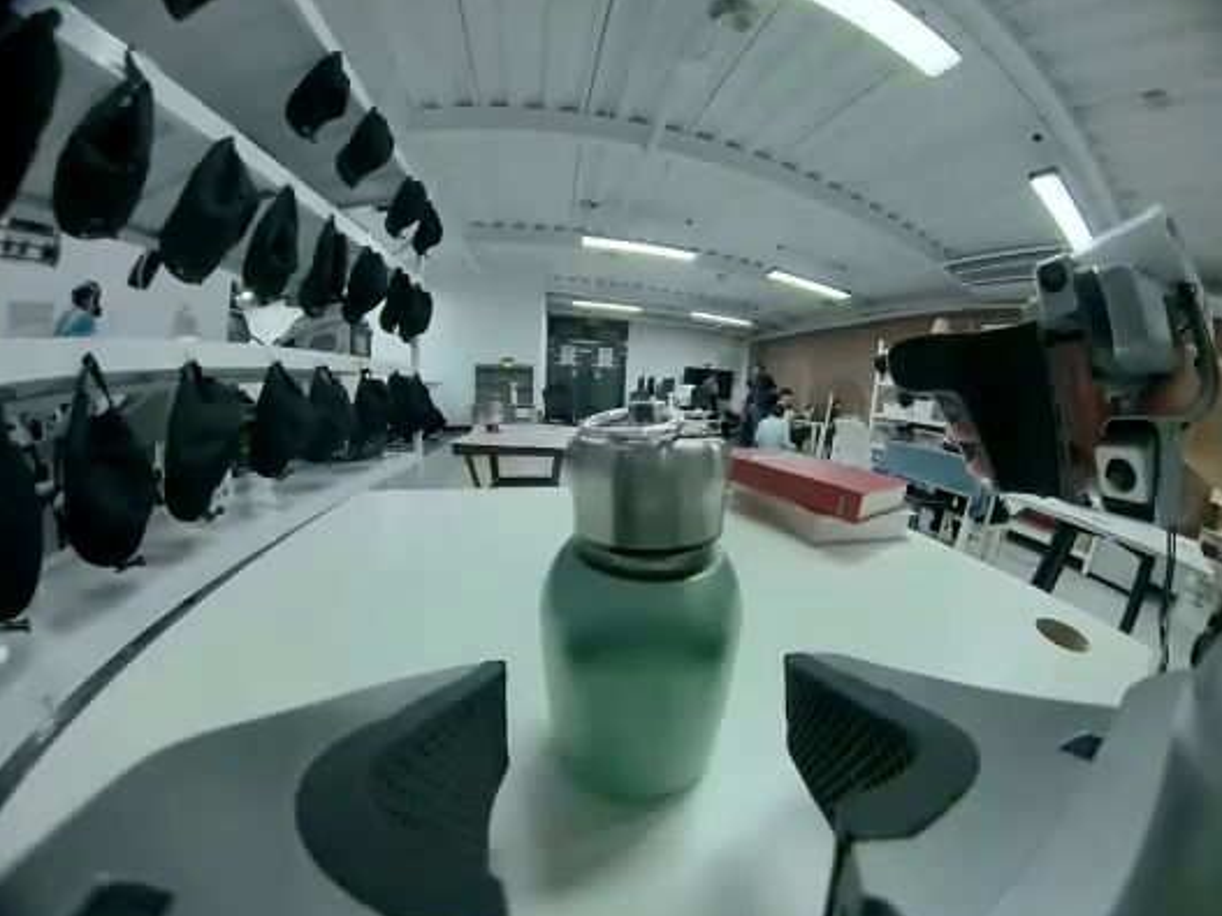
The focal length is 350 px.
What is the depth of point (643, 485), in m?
0.09
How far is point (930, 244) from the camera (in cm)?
249.8
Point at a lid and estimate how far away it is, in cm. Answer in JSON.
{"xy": [650, 485], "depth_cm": 8.6}
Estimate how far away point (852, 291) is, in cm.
418.8
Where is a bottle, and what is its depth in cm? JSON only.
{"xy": [638, 613], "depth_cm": 9.0}
